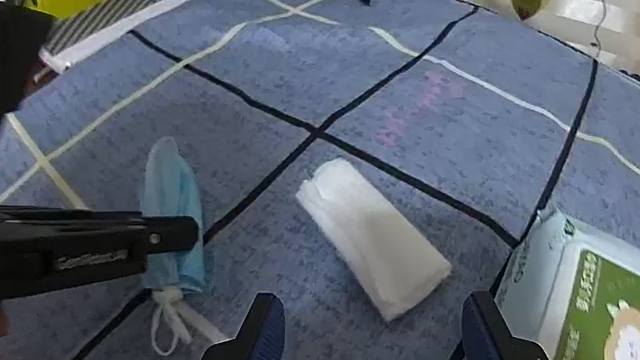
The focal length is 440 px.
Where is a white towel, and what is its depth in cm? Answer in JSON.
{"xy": [397, 266], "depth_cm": 24.0}
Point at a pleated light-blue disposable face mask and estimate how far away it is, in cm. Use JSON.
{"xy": [169, 191], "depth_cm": 22.7}
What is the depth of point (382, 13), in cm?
47.1
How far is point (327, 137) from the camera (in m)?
0.325
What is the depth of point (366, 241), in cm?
24.7
